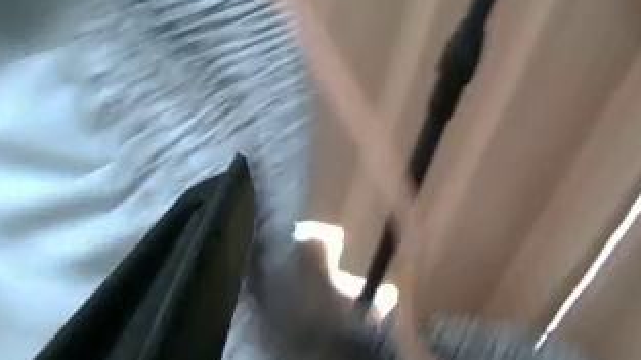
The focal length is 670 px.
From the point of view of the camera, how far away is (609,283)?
2.395 ft

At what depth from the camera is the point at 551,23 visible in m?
0.654

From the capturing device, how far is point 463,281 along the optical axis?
3.033 feet

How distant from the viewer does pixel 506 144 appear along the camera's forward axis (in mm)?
759

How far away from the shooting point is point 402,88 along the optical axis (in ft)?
2.845

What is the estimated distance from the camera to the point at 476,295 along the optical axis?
0.916 m

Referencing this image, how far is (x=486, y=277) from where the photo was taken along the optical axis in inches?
34.72

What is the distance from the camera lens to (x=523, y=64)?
2.307 ft
